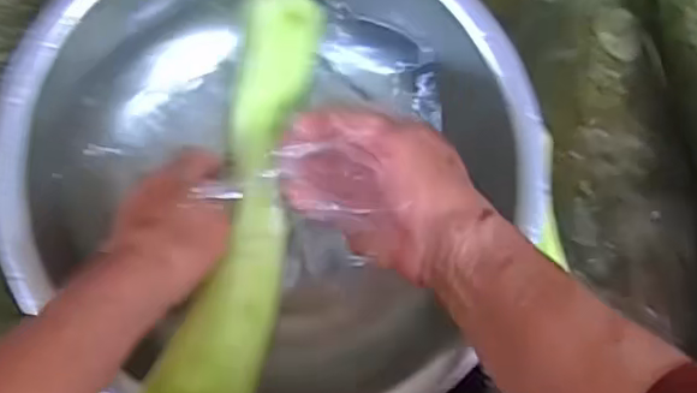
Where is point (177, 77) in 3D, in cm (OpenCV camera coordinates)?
(-11.7, -8.1, 49.2)

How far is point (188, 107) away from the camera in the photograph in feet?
1.582

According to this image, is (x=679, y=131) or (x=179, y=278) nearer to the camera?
(x=179, y=278)

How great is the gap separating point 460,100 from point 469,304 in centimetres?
16.6

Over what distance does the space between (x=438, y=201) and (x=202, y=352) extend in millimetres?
143

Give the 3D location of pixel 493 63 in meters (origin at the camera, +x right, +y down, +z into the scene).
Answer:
(0.090, -0.083, 0.460)

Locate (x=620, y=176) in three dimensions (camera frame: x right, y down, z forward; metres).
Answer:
(0.205, -0.016, 0.566)

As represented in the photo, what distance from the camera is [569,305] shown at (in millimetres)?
336

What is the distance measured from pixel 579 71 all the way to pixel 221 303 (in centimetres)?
33.1

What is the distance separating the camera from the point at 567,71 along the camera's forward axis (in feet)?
1.825

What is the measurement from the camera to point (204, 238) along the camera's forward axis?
39.1cm

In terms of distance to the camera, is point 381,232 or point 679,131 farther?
point 679,131

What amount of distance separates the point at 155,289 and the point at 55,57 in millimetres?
162

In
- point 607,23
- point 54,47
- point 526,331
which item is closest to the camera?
point 526,331

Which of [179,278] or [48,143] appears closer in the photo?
[179,278]

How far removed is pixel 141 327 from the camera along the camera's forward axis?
353 millimetres

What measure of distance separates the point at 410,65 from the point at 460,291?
0.626 feet

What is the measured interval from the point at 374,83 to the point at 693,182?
0.866 ft

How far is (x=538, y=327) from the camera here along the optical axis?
335 millimetres

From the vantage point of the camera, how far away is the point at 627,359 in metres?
0.314

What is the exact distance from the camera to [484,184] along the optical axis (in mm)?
484

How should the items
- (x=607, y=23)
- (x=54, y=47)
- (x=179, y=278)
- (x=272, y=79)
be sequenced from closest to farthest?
(x=179, y=278)
(x=54, y=47)
(x=272, y=79)
(x=607, y=23)

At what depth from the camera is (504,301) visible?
35.0cm
